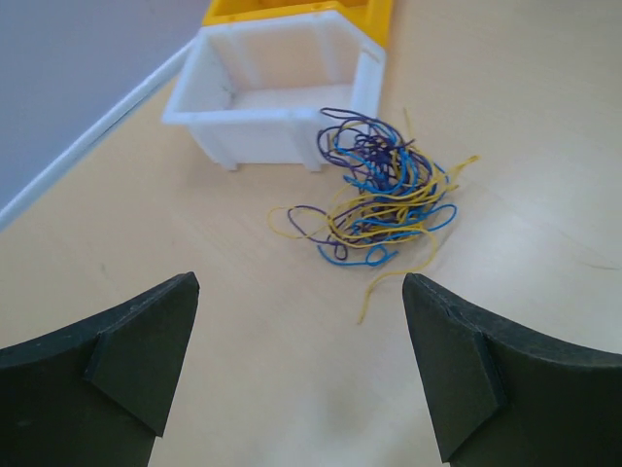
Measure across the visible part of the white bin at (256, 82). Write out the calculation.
Actual span ≈ 18.8 cm
Opposite edges: (174, 88), (380, 91)
Span in the image = √((380 - 174)² + (91 - 88)²) = 206 px
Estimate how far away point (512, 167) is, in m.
0.314
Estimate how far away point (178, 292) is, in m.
0.130
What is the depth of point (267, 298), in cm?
32.3
